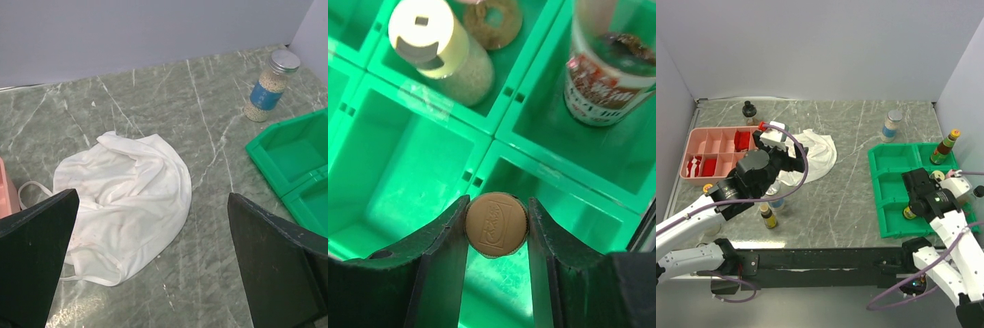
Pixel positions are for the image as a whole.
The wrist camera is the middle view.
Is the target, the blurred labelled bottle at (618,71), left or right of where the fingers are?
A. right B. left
A

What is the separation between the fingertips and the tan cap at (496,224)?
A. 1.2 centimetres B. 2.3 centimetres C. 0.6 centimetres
B

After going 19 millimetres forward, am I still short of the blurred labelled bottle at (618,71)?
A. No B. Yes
B

